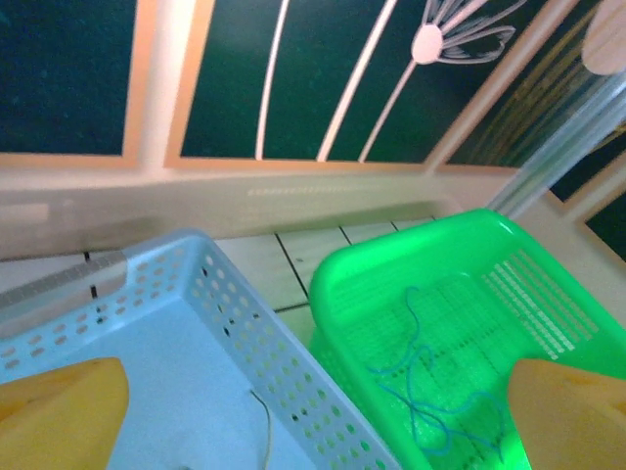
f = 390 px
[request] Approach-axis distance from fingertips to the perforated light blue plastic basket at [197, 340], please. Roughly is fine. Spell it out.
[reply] Seven inches
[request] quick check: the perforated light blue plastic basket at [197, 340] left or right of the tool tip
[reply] Left
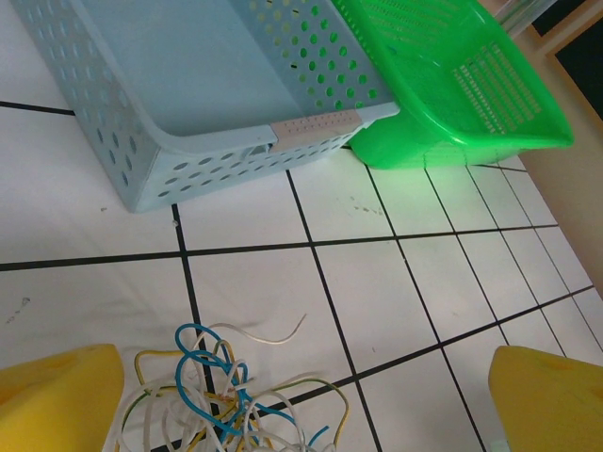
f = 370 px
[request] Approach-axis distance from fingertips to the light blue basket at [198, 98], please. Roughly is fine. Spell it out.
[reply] Nine inches
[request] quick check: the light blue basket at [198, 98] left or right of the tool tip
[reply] Left
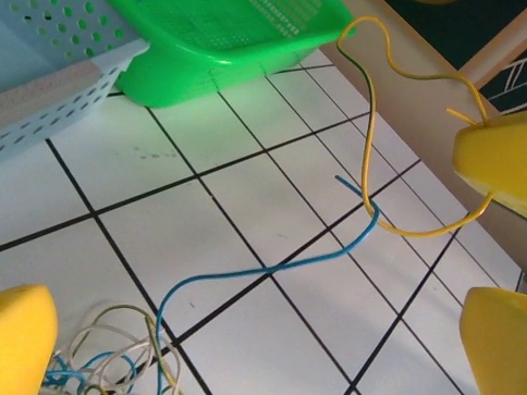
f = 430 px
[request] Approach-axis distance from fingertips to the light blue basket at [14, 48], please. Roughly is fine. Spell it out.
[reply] Eleven inches
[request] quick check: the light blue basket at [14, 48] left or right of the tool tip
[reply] Left
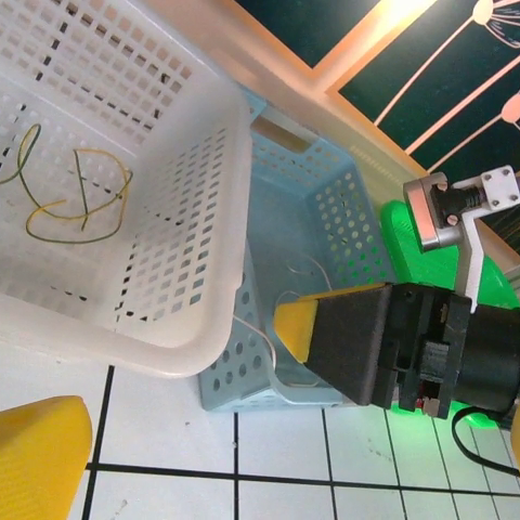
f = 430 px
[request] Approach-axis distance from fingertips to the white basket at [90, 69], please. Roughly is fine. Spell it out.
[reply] Eleven inches
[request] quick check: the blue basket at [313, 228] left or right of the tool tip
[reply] Right
